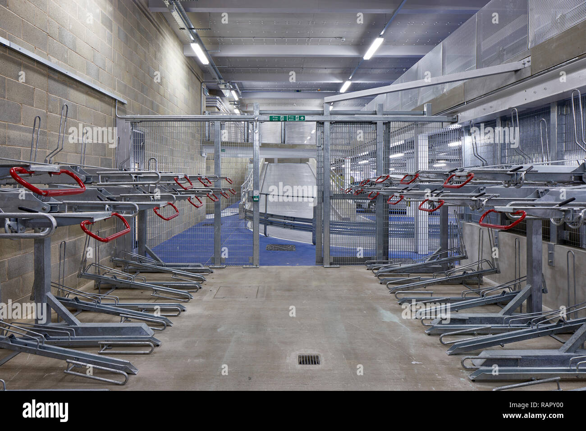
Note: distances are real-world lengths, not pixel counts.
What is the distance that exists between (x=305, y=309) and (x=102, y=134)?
4187 mm

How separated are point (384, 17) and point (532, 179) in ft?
25.1

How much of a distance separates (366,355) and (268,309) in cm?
155

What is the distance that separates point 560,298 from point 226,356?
3674 mm

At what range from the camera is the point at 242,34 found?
10219mm

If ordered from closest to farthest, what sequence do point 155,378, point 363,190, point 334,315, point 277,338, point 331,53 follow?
1. point 155,378
2. point 277,338
3. point 334,315
4. point 363,190
5. point 331,53

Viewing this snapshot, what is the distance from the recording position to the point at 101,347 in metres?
3.29

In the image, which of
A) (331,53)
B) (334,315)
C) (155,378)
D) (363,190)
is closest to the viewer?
(155,378)

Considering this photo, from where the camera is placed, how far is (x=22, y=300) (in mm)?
4059

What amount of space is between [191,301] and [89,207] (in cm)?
179

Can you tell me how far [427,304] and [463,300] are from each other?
41 centimetres

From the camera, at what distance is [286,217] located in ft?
30.3

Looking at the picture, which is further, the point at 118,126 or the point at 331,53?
the point at 331,53

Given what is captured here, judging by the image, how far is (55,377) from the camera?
2.81 metres

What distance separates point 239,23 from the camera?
31.0 feet

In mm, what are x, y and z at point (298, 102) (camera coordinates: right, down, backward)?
(264, -5746, -19062)

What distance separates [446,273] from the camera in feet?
18.8

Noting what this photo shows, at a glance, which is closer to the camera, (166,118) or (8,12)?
(8,12)

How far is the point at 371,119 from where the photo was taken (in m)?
6.62

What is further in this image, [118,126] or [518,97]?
[118,126]

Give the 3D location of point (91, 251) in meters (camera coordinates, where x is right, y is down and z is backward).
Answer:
(-2.95, 0.53, -5.50)

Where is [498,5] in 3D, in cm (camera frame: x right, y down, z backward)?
(292, -299, -532)
